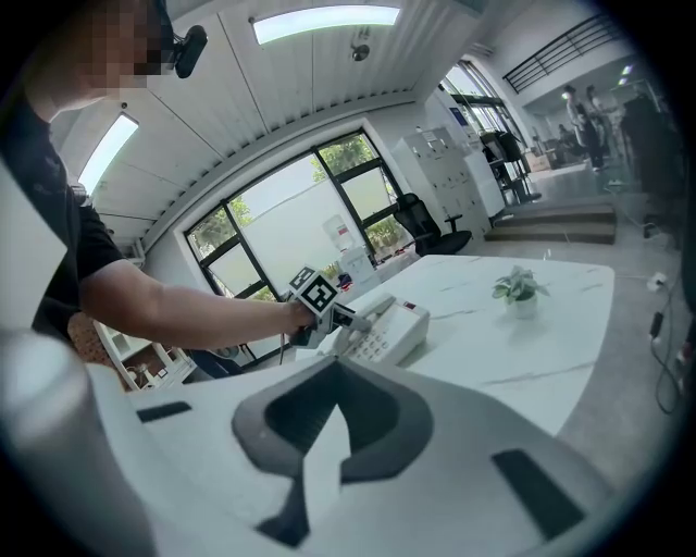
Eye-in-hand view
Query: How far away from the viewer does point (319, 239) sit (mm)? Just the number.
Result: 2517
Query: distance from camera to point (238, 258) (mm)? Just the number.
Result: 2402
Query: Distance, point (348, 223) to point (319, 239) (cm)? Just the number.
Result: 53
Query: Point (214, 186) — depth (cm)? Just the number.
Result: 188
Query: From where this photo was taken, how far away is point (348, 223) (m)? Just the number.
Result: 2.51
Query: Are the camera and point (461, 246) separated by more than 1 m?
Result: yep
